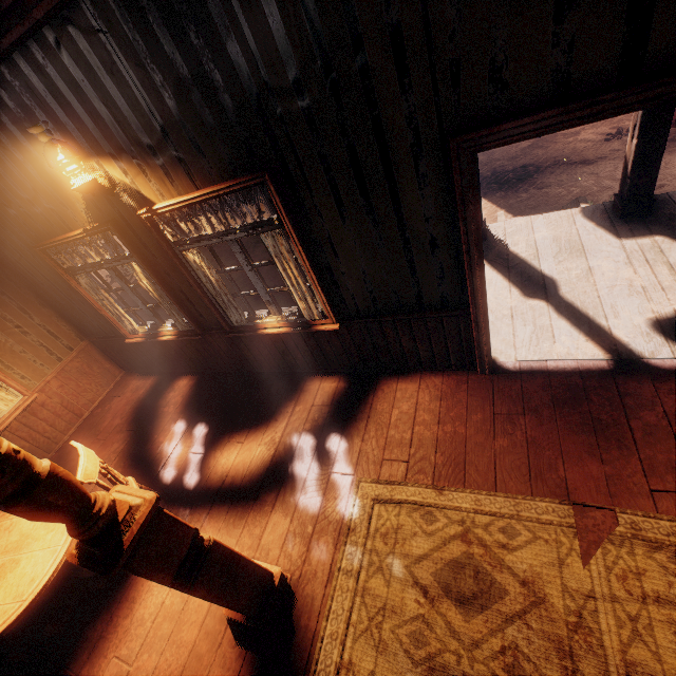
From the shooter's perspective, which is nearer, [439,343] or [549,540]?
[549,540]

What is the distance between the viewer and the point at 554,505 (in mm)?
2512

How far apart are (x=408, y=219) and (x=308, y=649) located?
326 centimetres

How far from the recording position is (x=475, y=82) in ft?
6.40

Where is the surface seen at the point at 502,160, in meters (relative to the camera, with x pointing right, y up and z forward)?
(4.59, 4.97, 9.44)

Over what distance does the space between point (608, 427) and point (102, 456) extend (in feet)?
19.4

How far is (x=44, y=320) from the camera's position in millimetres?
5160

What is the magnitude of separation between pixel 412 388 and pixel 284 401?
1.60m

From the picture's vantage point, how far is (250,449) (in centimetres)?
390

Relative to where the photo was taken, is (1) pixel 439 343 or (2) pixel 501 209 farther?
(2) pixel 501 209

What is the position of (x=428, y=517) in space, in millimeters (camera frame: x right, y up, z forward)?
(733, -1454, 2744)

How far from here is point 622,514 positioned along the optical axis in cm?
234

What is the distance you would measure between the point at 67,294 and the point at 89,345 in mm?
1136

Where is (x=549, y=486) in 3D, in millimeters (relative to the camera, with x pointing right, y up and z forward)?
(1645, -1153, 2625)

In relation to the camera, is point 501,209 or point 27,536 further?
point 501,209

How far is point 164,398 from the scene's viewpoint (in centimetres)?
519

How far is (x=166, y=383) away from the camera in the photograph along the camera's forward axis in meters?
5.46

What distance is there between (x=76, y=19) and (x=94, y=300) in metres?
3.31

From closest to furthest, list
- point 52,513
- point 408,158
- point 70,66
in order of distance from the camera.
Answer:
point 52,513, point 408,158, point 70,66

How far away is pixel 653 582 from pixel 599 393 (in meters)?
1.43

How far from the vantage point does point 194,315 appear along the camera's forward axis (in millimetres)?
4371

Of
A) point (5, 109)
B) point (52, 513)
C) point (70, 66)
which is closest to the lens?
point (52, 513)

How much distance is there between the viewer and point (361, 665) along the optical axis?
2238 millimetres
